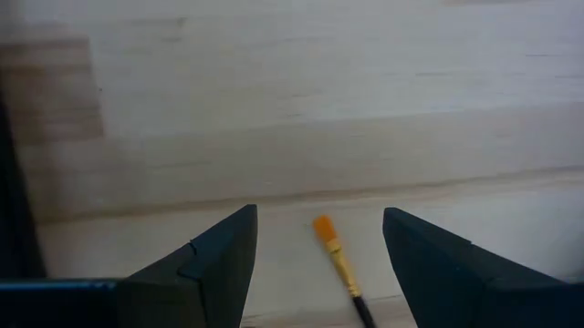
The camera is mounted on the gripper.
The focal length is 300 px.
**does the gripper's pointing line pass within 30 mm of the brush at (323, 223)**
Yes.

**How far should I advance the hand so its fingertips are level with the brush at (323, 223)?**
Approx. 1.9 cm.

